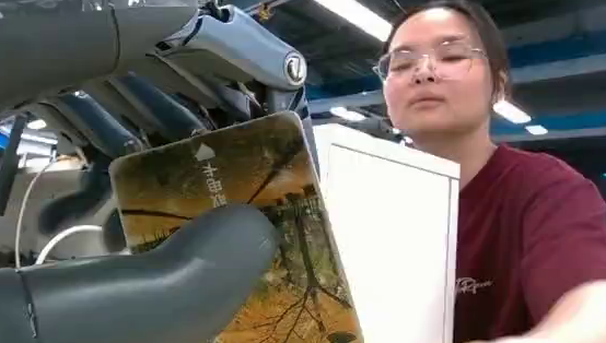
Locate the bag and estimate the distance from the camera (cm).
I can't see the bag here.
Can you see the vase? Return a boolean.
false
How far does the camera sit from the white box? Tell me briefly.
About 45.6cm from the camera.
